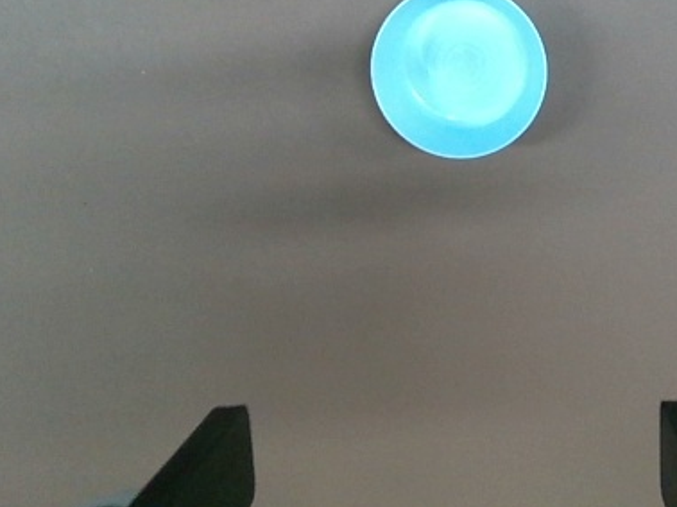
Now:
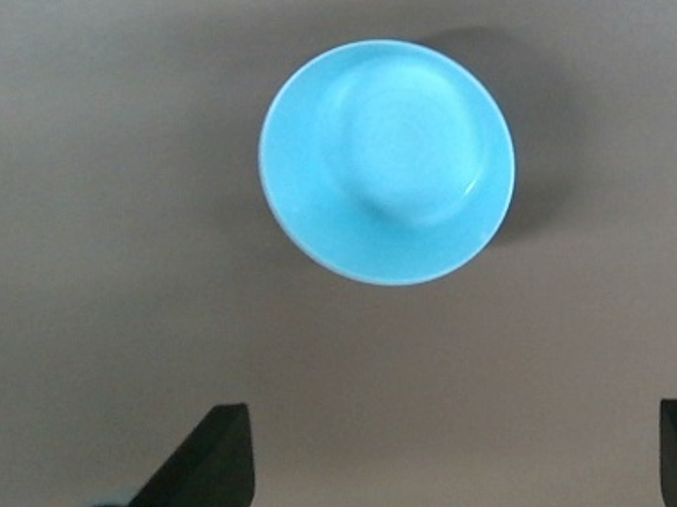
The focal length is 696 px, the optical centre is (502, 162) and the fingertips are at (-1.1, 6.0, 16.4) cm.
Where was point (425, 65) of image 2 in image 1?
[486, 6]
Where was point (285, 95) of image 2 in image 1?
[389, 22]
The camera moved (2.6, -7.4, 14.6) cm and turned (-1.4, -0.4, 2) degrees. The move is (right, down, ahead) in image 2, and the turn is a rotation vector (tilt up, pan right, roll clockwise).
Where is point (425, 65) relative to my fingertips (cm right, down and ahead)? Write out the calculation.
Match in image 1: (486, 6)
Lens distortion: small
Without the rotation = (486, 6) rotated by (1.4, 0.4, -2) degrees = (485, -11)
Shift in y = -11 − 65 = -76 px
Pixels from centre = -11 − 162 = -173 px
Depth = (focal length × move down − pixels from centre × move ahead) ÷ shift = (696 × (-7.4) − (-173) × 14.6) ÷ (-76) = (-5150.4 − (-2525.8)) ÷ (-76) = -2624.6 ÷ (-76) = 34.5 cm
Right of the camera = (x − centre x) × depth ÷ focal length = (425 − 502) × 34.5 ÷ 696 = -3.8 cm
Down from the camera = (y − centre y) × depth ÷ focal length = (65 − 162) × 34.5 ÷ 696 = -4.8 cm
From the fingertips = (right, down, depth) − fingertips = (-3.8, -4.8, 34.5) − (-1.1, 6.0, 16.4) = (-2.7, -10.8, 18.1) cm
Between the fingers? no
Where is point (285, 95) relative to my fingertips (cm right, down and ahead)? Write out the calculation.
Match in image 1: (389, 22)
Lens distortion: small
Without the rotation = (389, 22) rotated by (1.4, 0.4, -2) degrees = (388, 8)
Shift in x = 388 − 285 = 103 px
Pixels from centre = 388 − 502 = -114 px
Depth = (focal length × move right − pixels from centre × move ahead) ÷ shift = (696 × 2.6 − (-114) × 14.6) ÷ 103 = (1809.6 − (-1664.4)) ÷ 103 = 3474 ÷ 103 = 33.7 cm
Right of the camera = (x − centre x) × depth ÷ focal length = (285 − 502) × 33.7 ÷ 696 = -10.5 cm
Down from the camera = (y − centre y) × depth ÷ focal length = (95 − 162) × 33.7 ÷ 696 = -3.2 cm
From the fingertips = (right, down, depth) − fingertips = (-10.5, -3.2, 33.7) − (-1.1, 6.0, 16.4) = (-9.4, -9.2, 17.3) cm
Between the fingers? no
